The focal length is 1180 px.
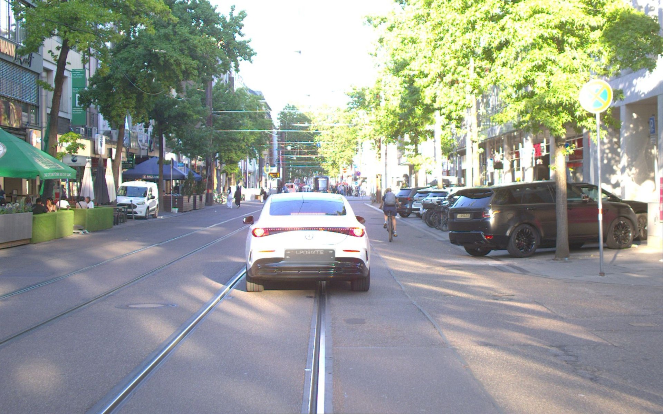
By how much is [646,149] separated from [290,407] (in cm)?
2751

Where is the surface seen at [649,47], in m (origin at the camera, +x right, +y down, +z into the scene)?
(6.81, -3.29, 25.19)

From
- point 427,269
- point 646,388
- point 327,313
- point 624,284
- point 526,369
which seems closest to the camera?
point 646,388

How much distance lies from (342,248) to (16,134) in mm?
22939

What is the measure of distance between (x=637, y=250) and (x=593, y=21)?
6305 millimetres

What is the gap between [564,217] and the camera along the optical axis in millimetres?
26318

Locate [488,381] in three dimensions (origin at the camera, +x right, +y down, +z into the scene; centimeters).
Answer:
(128, 143, 952)

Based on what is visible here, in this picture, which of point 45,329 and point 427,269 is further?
point 427,269

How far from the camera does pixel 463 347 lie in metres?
11.5

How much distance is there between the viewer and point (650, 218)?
3172 cm

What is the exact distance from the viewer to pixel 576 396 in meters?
8.85

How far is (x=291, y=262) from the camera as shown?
638 inches

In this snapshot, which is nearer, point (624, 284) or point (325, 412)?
point (325, 412)

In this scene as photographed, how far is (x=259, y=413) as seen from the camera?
8.07 meters

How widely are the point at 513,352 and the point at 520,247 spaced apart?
1586 centimetres

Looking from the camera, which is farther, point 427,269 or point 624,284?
point 427,269

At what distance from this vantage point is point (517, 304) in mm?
15782

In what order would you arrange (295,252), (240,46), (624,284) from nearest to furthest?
(295,252)
(624,284)
(240,46)

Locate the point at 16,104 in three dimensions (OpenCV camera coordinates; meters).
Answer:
(-11.44, -3.58, 43.30)

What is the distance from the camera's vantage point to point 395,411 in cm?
814

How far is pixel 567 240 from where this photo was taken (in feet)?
86.6

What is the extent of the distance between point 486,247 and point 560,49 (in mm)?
4835

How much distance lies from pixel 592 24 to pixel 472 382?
54.0 feet
